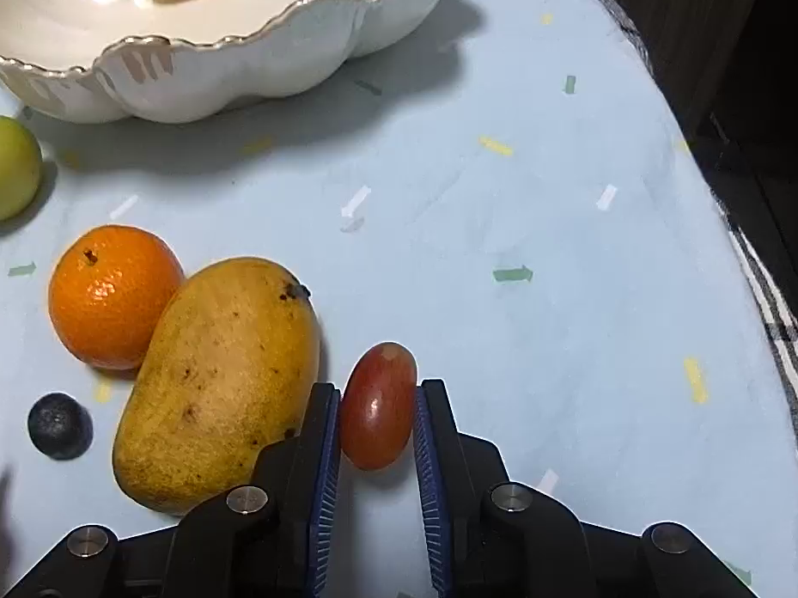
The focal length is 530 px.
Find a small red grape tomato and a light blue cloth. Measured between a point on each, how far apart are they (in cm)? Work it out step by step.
Small red grape tomato: pixel (378, 417), depth ≈ 11.0 cm
Light blue cloth: pixel (539, 200), depth ≈ 19.1 cm
Gap in the image plane ≈ 8.2 cm
Depth gap = 19.1 − 11.0 = 8.1 cm
Distance = √(gap in the image plane² + depth gap²) = √(8.2² + 8.1²) = 11.5 cm
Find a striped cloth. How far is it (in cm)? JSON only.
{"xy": [788, 355], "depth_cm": 15.6}
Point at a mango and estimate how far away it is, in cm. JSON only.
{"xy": [216, 381], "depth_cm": 12.3}
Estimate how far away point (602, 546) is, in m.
0.066
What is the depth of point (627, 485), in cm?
13.1
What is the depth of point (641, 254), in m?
0.175
